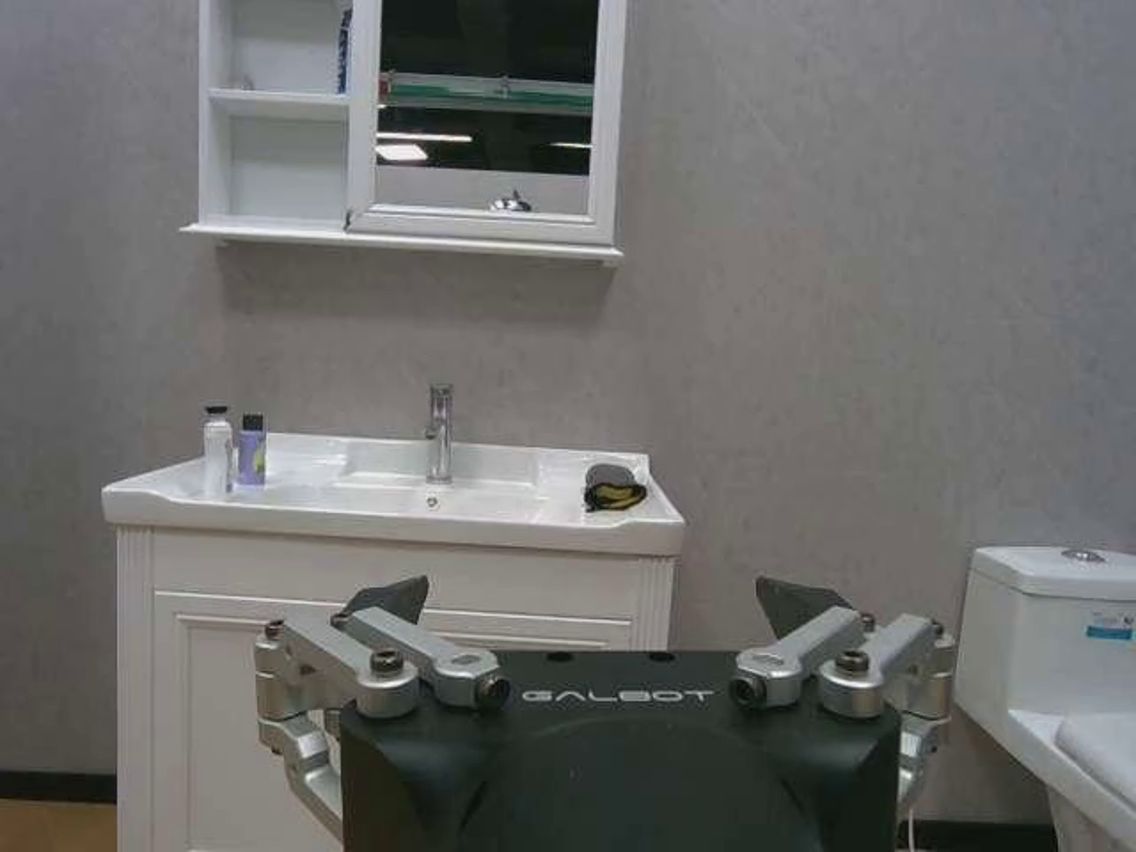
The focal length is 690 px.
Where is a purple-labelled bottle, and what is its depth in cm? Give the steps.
Position in the image: (252, 453)
Edges: (251, 414), (251, 485)
Size in pixels = 485 − 414 = 71 px
True size ≈ 12.3 cm
Distance from the camera = focal length × true size / size in pixels = 690 × 12.3 / 71 = 119.5 cm
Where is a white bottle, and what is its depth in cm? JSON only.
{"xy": [217, 453], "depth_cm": 103.5}
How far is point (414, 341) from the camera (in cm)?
135.9
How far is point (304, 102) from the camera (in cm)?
123.3
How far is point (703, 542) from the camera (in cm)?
140.4
